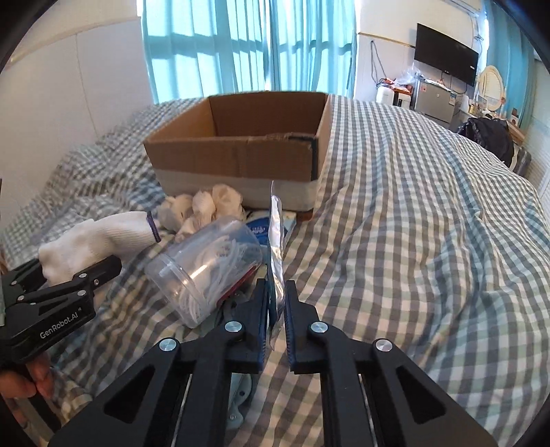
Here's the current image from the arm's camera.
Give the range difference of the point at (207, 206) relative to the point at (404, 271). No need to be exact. 32 mm behind.
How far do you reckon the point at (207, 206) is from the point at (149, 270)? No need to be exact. The distance is about 91 mm.
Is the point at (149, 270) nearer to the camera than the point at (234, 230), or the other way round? The point at (149, 270) sits closer.
